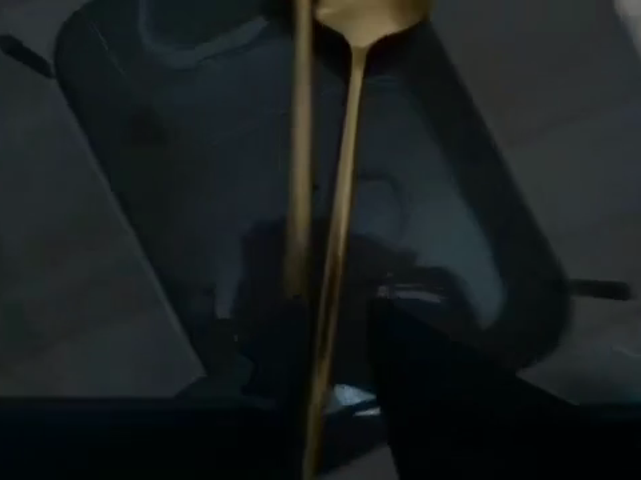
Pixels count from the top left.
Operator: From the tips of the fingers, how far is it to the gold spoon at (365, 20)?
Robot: The gap is 92 mm.
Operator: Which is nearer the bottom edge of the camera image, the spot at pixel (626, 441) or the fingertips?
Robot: The spot at pixel (626, 441) is closer to the bottom edge than the fingertips.
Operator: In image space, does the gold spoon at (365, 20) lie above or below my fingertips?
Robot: The gold spoon at (365, 20) appears above the fingertips in the 2D image.
